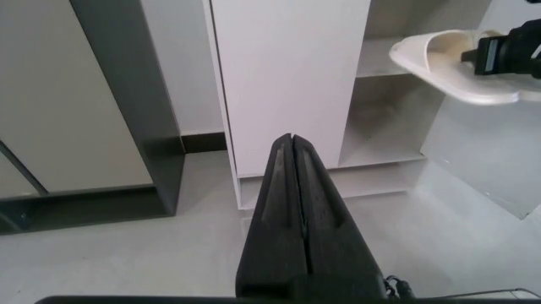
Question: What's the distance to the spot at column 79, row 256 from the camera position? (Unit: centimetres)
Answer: Looks like 50.5 cm.

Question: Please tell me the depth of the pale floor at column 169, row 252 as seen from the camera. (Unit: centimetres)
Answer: The pale floor at column 169, row 252 sits about 50.8 cm away.

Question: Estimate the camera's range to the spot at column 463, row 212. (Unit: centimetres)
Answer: Close to 55.4 cm.

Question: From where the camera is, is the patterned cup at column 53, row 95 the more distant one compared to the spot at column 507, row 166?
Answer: I don't see a patterned cup.

